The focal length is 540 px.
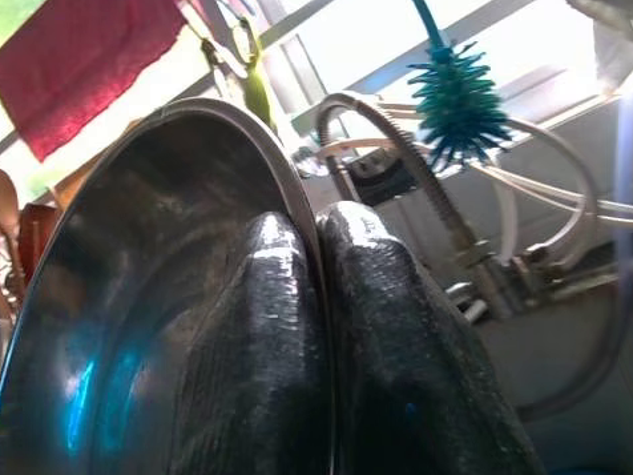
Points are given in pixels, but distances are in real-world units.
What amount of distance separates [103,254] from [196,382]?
0.553 feet

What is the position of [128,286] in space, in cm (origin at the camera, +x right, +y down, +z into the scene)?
(-7.8, 2.0, 21.3)

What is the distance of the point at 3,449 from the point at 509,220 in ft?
1.412

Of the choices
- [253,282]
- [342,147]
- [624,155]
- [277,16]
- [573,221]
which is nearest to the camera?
[253,282]

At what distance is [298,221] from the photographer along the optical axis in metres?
0.095

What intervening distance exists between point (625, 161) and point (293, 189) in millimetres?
427

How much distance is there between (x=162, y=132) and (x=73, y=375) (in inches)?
4.55

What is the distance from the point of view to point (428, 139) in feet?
1.208

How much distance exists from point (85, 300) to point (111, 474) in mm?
71

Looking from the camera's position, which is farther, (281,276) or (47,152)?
(47,152)

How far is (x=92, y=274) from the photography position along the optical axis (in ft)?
0.707

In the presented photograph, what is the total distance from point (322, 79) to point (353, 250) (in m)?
0.580

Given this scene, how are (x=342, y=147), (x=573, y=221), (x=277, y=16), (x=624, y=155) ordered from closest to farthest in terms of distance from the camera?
(x=573, y=221)
(x=624, y=155)
(x=342, y=147)
(x=277, y=16)

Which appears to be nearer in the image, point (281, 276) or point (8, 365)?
point (281, 276)

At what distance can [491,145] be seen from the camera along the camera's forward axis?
36.6 centimetres

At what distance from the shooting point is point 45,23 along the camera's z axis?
73.1 cm

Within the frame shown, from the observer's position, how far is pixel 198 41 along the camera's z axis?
0.646 metres

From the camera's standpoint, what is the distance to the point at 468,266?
34.3 centimetres

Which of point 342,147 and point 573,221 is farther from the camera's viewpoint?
point 342,147

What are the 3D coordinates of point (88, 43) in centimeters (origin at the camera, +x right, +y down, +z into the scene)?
(-31.2, -26.6, 70.4)

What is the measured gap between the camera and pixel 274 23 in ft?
2.089

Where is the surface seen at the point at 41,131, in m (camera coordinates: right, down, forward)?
(-0.410, -0.159, 0.762)

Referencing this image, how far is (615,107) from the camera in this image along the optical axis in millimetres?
471
